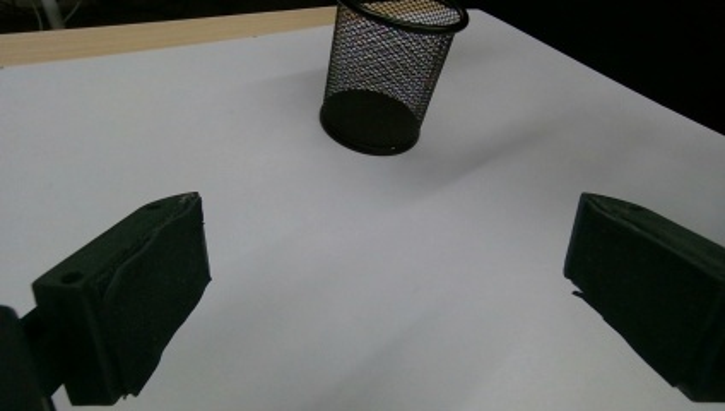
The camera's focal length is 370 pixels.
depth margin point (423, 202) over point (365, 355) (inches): 3
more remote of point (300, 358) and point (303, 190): point (303, 190)
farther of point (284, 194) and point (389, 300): point (284, 194)
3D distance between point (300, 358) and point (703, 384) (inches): 6
